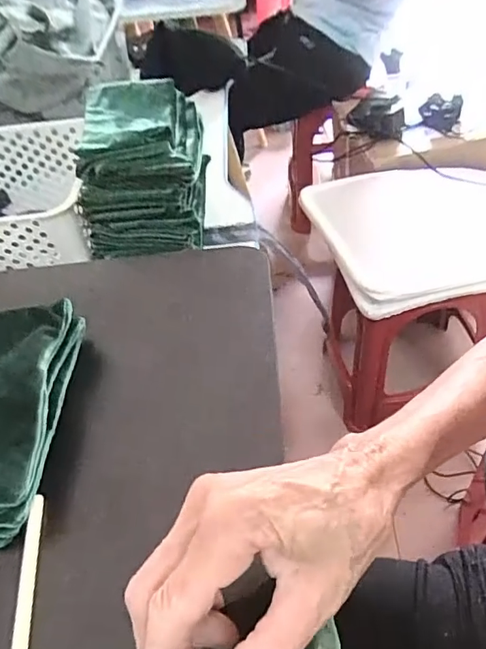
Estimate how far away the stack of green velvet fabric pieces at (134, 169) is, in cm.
56.8
